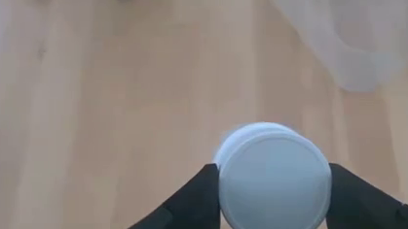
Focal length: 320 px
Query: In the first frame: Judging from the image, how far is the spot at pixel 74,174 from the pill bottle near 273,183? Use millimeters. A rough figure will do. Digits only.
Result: 268
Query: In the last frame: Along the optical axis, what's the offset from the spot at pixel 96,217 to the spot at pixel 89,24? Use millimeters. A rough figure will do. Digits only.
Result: 82
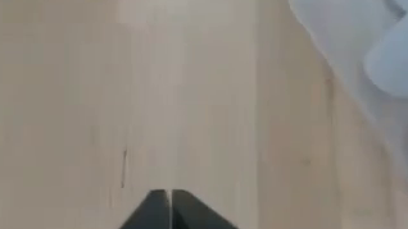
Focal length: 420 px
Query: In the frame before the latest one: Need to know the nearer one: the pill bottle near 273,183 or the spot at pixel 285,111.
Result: pill bottle near 273,183
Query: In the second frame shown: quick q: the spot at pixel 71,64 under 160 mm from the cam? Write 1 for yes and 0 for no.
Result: 0
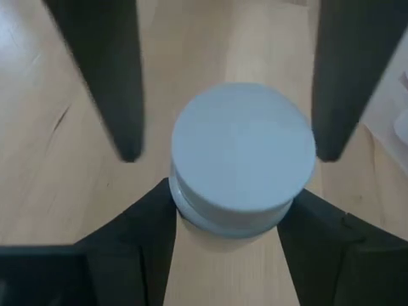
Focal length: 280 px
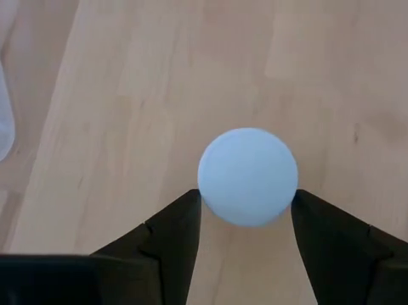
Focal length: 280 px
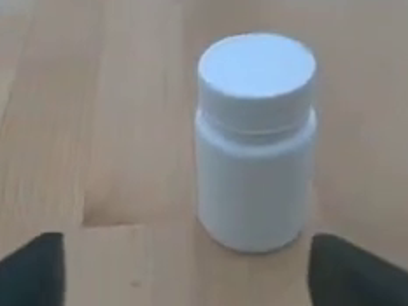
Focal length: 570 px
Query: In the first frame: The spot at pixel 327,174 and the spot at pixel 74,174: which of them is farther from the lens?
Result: spot at pixel 74,174
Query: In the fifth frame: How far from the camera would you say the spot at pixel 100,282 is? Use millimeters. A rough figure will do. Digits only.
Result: 206
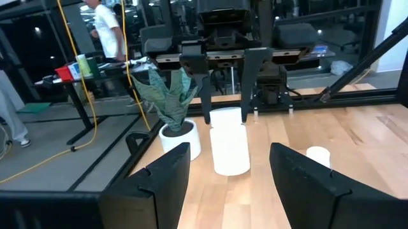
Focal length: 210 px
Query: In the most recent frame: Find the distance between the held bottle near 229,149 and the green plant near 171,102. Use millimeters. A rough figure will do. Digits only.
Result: 242
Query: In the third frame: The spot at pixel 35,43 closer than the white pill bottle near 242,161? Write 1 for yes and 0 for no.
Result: 0
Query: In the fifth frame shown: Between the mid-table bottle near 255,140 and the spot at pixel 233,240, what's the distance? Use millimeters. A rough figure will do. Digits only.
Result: 46
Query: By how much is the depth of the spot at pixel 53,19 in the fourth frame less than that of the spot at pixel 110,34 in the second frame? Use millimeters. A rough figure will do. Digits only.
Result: 63
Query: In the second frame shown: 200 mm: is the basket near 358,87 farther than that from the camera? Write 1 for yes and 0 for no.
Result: 1
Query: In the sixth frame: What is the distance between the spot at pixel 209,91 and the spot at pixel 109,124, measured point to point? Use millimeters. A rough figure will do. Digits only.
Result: 2777
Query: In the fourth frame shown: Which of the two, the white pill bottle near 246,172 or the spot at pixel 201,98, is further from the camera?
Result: spot at pixel 201,98
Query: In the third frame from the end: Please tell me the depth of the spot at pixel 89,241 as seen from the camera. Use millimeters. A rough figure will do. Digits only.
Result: 175
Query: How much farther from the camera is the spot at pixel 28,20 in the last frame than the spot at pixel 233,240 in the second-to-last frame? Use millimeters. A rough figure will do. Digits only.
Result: 2860
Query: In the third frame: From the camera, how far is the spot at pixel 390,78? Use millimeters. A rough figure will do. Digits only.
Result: 298
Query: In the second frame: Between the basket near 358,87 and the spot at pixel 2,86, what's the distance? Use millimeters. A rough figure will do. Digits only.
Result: 219
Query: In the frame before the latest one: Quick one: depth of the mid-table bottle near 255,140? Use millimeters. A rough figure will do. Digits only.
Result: 181
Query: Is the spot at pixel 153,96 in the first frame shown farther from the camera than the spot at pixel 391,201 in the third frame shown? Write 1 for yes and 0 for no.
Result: 1
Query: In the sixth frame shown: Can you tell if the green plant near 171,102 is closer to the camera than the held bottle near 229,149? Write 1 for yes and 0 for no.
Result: 0
